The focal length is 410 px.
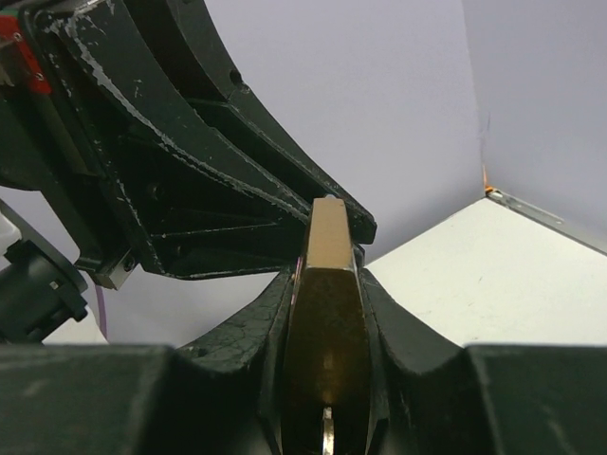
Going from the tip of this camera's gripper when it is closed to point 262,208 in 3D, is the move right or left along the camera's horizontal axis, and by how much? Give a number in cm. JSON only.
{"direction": "left", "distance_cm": 2.2}

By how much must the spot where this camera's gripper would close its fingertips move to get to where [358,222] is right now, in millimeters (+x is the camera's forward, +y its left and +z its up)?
(7, -13, 20)

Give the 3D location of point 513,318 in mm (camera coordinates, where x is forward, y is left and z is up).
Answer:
(638, -339, -146)

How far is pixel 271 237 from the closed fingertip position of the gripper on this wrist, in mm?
24

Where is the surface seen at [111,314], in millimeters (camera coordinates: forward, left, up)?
(759, 341, -155)

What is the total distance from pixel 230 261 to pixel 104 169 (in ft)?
0.186

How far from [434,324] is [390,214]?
0.946 feet

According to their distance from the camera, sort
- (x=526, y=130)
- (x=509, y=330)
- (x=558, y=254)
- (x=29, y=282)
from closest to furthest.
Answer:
1. (x=29, y=282)
2. (x=509, y=330)
3. (x=558, y=254)
4. (x=526, y=130)

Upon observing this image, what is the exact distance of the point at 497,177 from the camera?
2.998ft

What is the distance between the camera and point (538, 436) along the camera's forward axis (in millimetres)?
28

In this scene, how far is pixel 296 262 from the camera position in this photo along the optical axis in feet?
0.504

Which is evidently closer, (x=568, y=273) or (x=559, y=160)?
(x=568, y=273)

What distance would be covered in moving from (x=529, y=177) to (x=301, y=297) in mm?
874

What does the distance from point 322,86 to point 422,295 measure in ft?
1.366

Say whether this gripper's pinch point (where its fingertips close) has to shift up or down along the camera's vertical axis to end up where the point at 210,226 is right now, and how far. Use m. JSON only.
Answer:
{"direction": "up", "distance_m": 0.019}

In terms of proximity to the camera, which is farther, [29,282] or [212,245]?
[29,282]

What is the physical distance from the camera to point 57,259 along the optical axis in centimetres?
43.7

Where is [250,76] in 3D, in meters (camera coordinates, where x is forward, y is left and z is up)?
(0.670, 0.083, 0.244)

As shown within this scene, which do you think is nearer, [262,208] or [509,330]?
[262,208]

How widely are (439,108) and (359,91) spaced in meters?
0.194

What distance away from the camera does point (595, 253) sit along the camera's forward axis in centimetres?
68.4

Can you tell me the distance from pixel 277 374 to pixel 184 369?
0.058 meters

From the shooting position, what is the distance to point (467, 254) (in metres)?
0.792

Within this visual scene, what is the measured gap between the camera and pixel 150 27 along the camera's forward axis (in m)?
0.127

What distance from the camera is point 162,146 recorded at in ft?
0.386

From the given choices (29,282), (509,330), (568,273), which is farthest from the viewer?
(568,273)

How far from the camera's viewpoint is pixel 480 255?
0.777 meters
